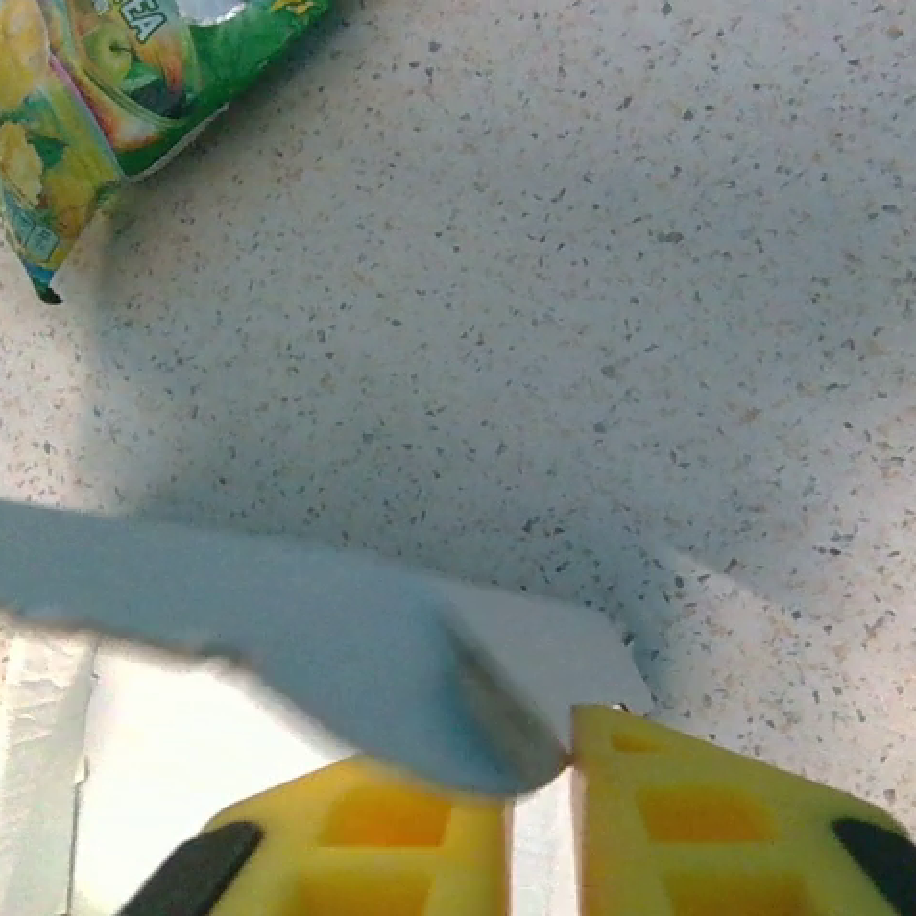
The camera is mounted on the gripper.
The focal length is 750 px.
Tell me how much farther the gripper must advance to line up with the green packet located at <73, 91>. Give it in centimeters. About 20.6cm, forward only.
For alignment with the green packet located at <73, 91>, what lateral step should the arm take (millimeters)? Estimate: 153mm left.
